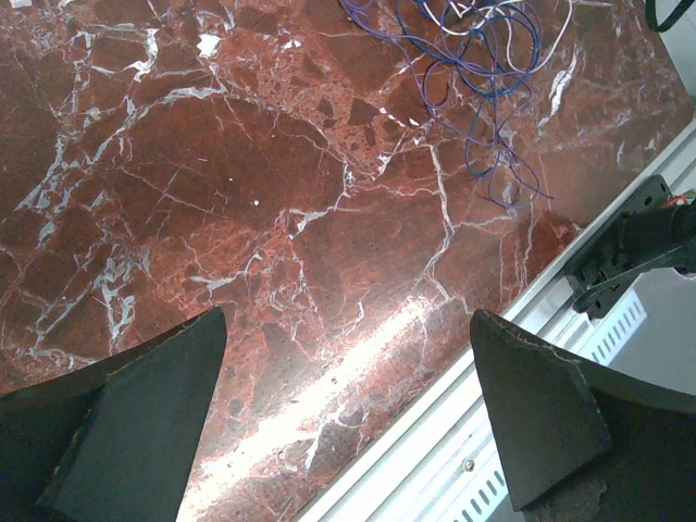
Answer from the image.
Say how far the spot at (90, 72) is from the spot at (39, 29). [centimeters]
around 3.7 cm

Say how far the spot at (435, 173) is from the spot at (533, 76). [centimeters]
around 17.2 cm

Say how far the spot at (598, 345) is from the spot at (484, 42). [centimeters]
around 33.1 cm

